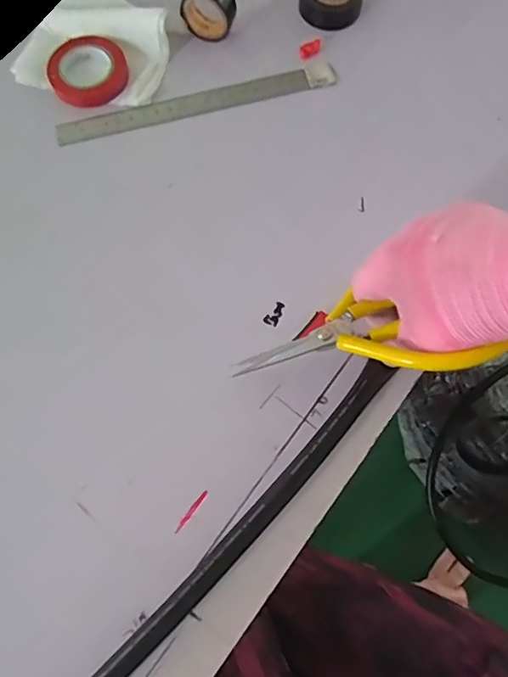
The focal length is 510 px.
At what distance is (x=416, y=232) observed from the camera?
10.61 inches

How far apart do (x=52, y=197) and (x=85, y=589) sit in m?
0.394

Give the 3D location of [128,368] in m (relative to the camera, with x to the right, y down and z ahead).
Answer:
(-0.137, 0.033, 0.560)

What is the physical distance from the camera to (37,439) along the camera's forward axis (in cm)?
47.6

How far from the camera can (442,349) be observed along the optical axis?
270 mm

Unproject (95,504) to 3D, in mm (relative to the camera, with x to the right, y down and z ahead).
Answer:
(-145, 152, 468)

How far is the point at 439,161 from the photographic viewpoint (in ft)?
3.017

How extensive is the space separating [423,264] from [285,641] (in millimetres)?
319

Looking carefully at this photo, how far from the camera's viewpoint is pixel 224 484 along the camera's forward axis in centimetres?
53.5

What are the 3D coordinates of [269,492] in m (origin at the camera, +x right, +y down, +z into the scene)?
(0.009, 0.089, 0.296)

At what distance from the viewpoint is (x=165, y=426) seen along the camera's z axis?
21.56 inches

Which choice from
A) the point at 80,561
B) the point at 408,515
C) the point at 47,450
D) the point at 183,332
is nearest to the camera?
the point at 80,561

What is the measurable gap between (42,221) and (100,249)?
0.067 meters

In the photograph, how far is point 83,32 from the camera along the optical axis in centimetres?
40.8

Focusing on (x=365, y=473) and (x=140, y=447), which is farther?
(x=365, y=473)

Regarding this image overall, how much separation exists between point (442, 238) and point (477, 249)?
0.80 inches

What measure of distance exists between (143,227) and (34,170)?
5.06 inches

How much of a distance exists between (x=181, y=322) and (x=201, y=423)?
119 millimetres

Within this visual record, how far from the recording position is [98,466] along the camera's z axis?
49.5cm

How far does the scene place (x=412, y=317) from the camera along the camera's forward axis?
278 mm

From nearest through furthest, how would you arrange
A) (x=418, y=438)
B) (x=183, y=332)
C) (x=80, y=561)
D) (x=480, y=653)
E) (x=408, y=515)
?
(x=480, y=653) < (x=80, y=561) < (x=183, y=332) < (x=418, y=438) < (x=408, y=515)

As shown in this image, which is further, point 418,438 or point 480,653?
point 418,438

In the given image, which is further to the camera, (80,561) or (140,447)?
(140,447)
